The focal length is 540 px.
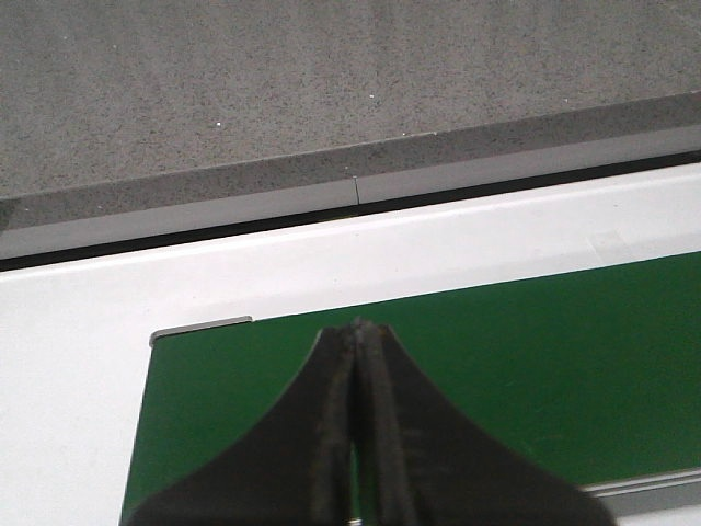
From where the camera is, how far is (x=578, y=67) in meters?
0.548

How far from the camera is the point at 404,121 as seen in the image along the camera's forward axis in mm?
520

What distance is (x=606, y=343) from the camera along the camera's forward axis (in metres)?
0.362

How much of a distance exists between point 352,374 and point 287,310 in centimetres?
40.4

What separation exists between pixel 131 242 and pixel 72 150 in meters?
0.110

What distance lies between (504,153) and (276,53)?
30.1cm

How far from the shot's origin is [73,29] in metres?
0.767

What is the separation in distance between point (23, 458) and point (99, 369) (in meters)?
0.085

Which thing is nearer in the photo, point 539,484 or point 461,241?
point 539,484

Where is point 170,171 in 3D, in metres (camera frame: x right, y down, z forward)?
(-0.171, -0.063, 0.508)

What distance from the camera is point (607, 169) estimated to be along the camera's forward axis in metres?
0.572

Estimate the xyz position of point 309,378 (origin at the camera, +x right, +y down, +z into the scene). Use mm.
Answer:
(-7, 24, 93)

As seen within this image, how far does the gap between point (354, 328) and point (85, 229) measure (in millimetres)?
518

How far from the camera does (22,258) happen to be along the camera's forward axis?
23.14 inches

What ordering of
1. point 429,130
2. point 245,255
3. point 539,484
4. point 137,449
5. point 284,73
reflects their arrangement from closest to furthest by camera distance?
point 539,484
point 137,449
point 429,130
point 245,255
point 284,73

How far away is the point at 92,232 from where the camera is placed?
564 millimetres

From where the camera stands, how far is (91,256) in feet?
1.942

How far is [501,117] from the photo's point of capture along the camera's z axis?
50.5cm

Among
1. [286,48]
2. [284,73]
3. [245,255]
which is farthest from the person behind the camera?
[286,48]

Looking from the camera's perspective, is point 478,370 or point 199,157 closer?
point 478,370

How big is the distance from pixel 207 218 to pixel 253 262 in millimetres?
72

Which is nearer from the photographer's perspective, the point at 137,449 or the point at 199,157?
the point at 137,449

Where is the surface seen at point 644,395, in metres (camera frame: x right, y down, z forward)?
(0.181, 0.096, 0.334)
